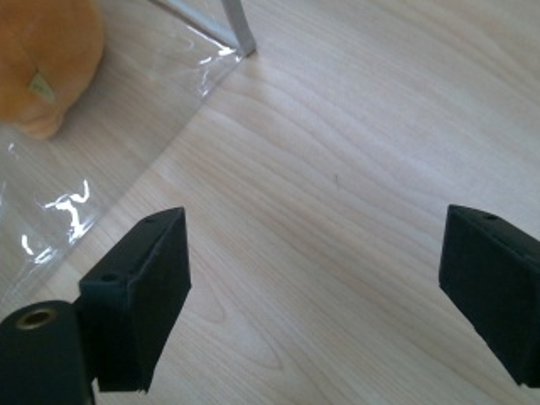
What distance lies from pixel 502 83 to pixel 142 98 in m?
0.226

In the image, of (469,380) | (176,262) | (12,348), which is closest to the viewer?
(12,348)

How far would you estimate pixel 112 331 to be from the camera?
67mm

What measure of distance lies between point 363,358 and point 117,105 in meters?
0.218

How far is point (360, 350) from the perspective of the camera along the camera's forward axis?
18.9 centimetres

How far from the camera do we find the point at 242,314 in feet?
0.664

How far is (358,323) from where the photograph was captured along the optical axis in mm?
192

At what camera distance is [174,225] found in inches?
3.56

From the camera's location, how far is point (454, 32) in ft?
0.740

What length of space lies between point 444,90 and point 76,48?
0.219m

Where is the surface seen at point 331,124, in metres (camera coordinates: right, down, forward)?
(0.038, -0.048, 0.222)

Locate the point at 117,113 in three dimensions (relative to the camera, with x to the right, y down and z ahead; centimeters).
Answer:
(-10.1, -5.9, 24.7)

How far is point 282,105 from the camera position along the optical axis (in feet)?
0.755

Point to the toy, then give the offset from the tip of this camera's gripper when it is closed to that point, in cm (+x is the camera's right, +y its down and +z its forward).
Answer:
(0, 51), offset (-15.0, -8.3, 7.8)

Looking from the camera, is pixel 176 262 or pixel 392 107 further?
pixel 392 107

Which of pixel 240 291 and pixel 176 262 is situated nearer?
pixel 176 262

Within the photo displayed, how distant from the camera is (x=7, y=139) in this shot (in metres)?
0.255

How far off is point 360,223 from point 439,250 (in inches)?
1.75
